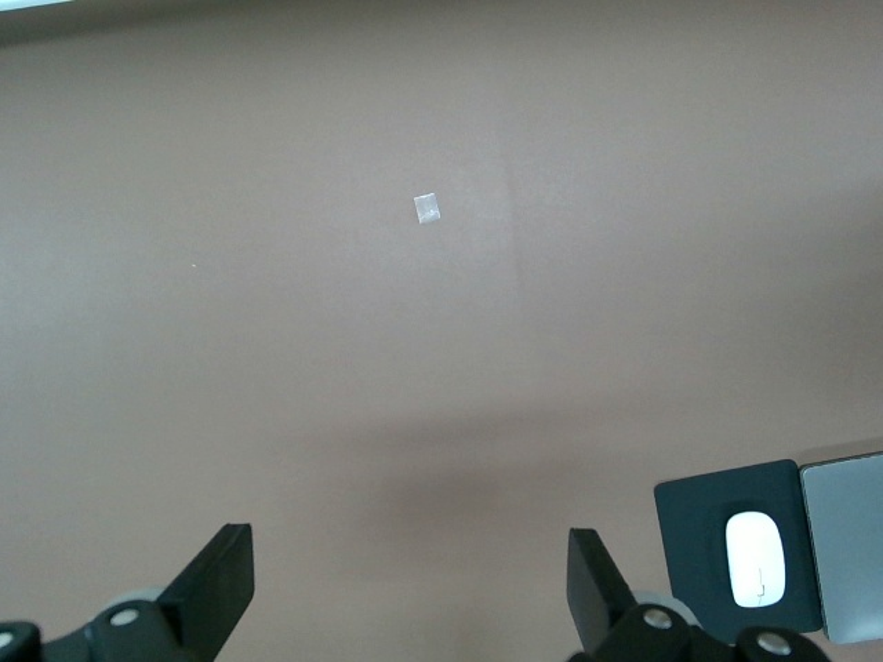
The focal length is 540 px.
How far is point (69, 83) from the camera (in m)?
0.609
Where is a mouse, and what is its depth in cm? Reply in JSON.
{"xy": [753, 557], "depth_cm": 59.3}
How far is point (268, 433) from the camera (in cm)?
63.0
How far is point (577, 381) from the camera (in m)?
0.605
